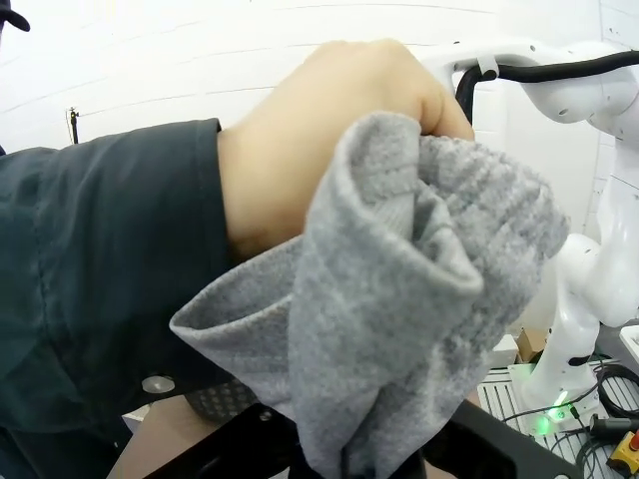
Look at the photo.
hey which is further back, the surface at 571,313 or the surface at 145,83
The surface at 145,83
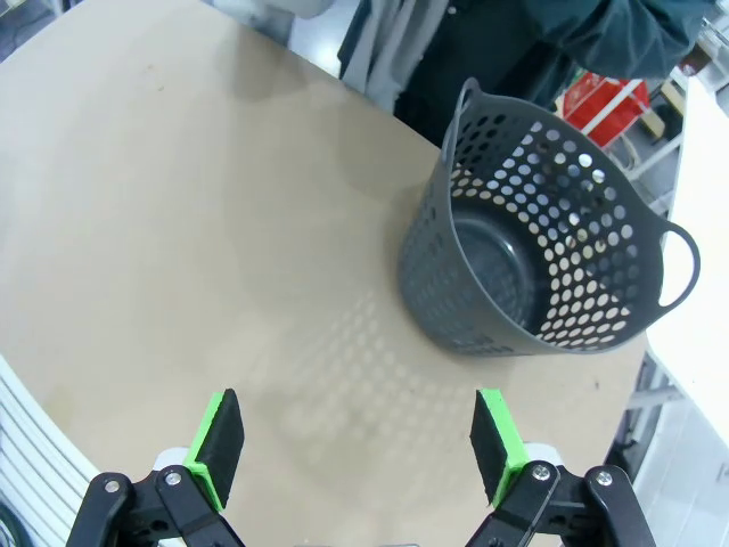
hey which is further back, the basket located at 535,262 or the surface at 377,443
The basket located at 535,262
